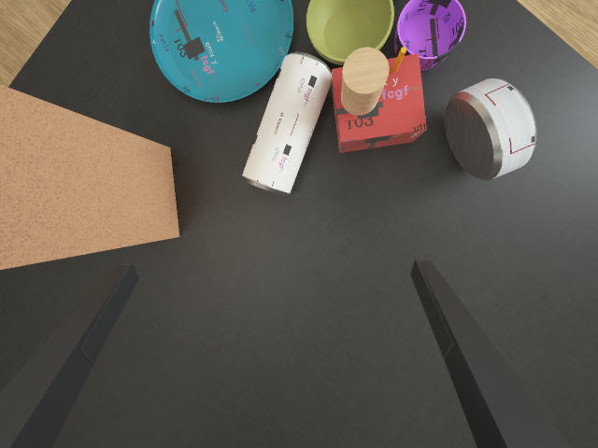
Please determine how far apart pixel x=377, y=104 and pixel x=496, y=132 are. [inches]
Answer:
about 4 inches
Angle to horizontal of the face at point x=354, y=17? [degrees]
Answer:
about 0 degrees
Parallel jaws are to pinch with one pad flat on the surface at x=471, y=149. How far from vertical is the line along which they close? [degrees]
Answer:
about 90 degrees
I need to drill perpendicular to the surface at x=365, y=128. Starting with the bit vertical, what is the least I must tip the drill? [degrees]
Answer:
about 0 degrees
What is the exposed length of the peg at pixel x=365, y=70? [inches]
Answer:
about 2 inches
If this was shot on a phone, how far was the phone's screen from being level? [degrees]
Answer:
about 7 degrees
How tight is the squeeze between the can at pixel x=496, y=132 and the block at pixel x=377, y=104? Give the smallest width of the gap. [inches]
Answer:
about 1 inch
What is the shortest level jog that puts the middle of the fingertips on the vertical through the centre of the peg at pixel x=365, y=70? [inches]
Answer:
about 5 inches
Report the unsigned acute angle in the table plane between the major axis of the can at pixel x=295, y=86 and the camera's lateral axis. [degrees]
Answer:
about 69 degrees
